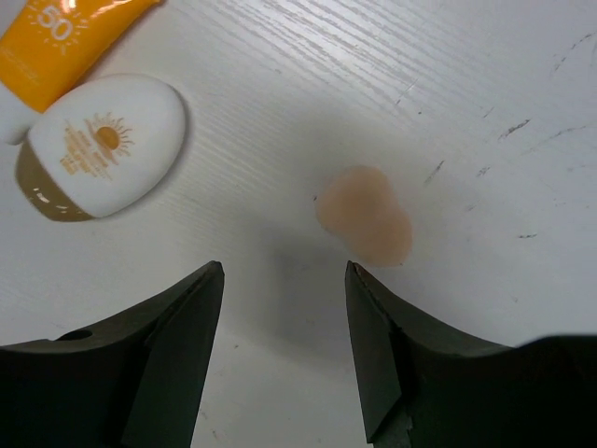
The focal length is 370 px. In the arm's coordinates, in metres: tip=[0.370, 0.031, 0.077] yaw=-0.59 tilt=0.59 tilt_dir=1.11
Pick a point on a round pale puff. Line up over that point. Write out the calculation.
Round pale puff: at (359, 209)
Where the gripper would land: (297, 225)
Offset right in the image ≈ 0.031 m
Offset up in the image ≈ 0.018 m
Image right, in the arm's axes = (cos(yaw), sin(yaw)) = (cos(-0.59), sin(-0.59)) = (0.831, -0.556)
Image up, in the arm's axes = (-sin(yaw), cos(yaw)) = (0.556, 0.831)
Move = offset right · image right + offset up · image up = 0.031 · (0.831, -0.556) + 0.018 · (0.556, 0.831) = (0.036, -0.002) m
New position = tip + move = (0.370, 0.031) + (0.036, -0.002) = (0.406, 0.029) m
Length of the move = √(0.036² + (-0.002)²) = 0.036 m
Lined up to begin with (within 0.02 m)? 0.036 ≥ 0.02, so no
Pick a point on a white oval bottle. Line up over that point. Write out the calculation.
White oval bottle: at (100, 148)
Where the gripper would land: (297, 225)
Offset right in the image ≈ -0.097 m
Offset up in the image ≈ 0.044 m
Image right, in the arm's axes = (cos(yaw), sin(yaw)) = (cos(-0.59), sin(-0.59)) = (0.831, -0.556)
Image up, in the arm's axes = (-sin(yaw), cos(yaw)) = (0.556, 0.831)
Move = offset right · image right + offset up · image up = -0.097 · (0.831, -0.556) + 0.044 · (0.556, 0.831) = (-0.056, 0.090) m
New position = tip + move = (0.370, 0.031) + (-0.056, 0.090) = (0.314, 0.121) m
Length of the move = √((-0.056)² + 0.090²) = 0.106 m
Lined up to begin with (within 0.02 m)? 0.106 ≥ 0.02, so no
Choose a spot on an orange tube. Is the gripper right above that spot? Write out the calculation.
Orange tube: at (57, 37)
Where the gripper would land: (297, 225)
Offset right in the image ≈ -0.113 m
Offset up in the image ≈ 0.095 m
Image right, in the arm's axes = (cos(yaw), sin(yaw)) = (cos(-0.59), sin(-0.59)) = (0.831, -0.556)
Image up, in the arm's axes = (-sin(yaw), cos(yaw)) = (0.556, 0.831)
Move = offset right · image right + offset up · image up = -0.113 · (0.831, -0.556) + 0.095 · (0.556, 0.831) = (-0.041, 0.142) m
New position = tip + move = (0.370, 0.031) + (-0.041, 0.142) = (0.329, 0.173) m
Length of the move = √((-0.041)² + 0.142²) = 0.148 m
Lined up (within 0.02 m)? 0.148 ≥ 0.02, so no
